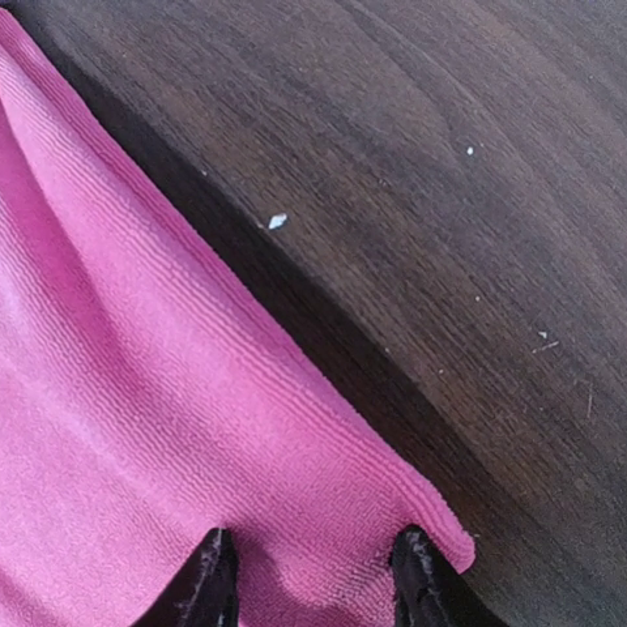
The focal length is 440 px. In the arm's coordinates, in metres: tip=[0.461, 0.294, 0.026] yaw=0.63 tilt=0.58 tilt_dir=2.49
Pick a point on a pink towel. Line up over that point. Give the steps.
Pink towel: at (106, 404)
Going straight down, the gripper lands at: (315, 547)
Gap right in the picture ≈ -0.051 m
Gap up in the picture ≈ 0.034 m
Picture right, in the arm's axes = (cos(yaw), sin(yaw)) = (cos(0.63), sin(0.63)) = (0.808, 0.589)
Picture up, in the arm's axes = (-sin(yaw), cos(yaw)) = (-0.589, 0.808)
Move = gap right × picture right + gap up × picture up = -0.051 × (0.808, 0.589) + 0.034 × (-0.589, 0.808) = (-0.061, -0.003) m
New position = tip + move = (0.461, 0.294) + (-0.061, -0.003) = (0.400, 0.291) m
Length of the move = √((-0.061)² + (-0.003)²) = 0.061 m
Lined up before moving (within 0.02 m)? 0.061 ≥ 0.02, so no
